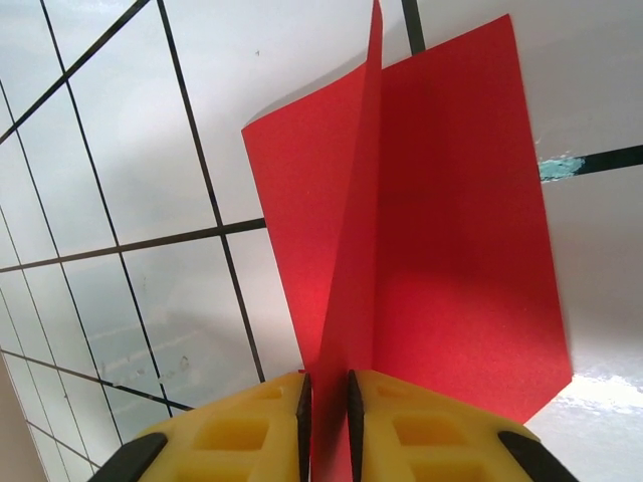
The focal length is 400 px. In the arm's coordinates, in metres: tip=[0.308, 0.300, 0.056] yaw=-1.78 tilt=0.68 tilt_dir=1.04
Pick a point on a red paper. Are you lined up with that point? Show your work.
Red paper: pixel (416, 266)
Going straight down, the gripper lands at: (409, 326)
Error right in the image ≈ 0.002 m
Error up in the image ≈ 0.020 m
Image right, in the arm's axes = (cos(yaw), sin(yaw)) = (cos(-1.78), sin(-1.78)) = (-0.208, -0.978)
Image up, in the arm's axes = (-sin(yaw), cos(yaw)) = (0.978, -0.208)
Move = error right × image right + error up × image up = 0.002 × (-0.208, -0.978) + 0.020 × (0.978, -0.208) = (0.019, -0.006) m
Goal = tip + move = (0.308, 0.300) + (0.019, -0.006) = (0.327, 0.294) m
Length of the move = √(0.019² + (-0.006)²) = 0.01992 m
Lined up (within 0.02 m)? 0.01992 < 0.02, so yes
